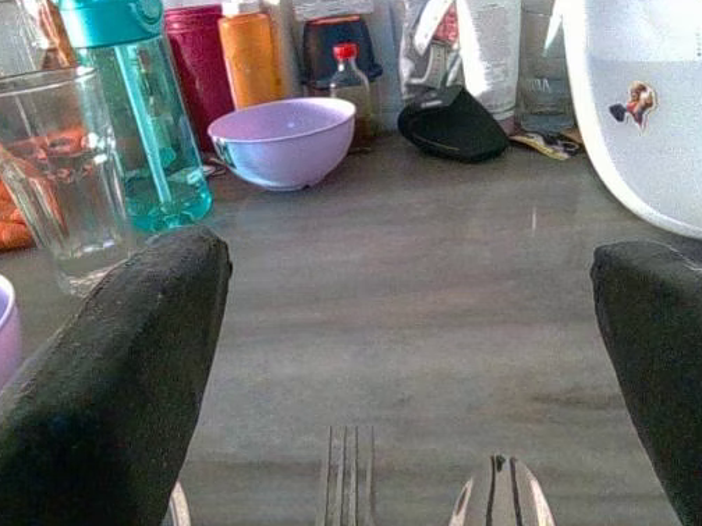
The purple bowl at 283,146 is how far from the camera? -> around 475 mm
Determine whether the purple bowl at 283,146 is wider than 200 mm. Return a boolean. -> false
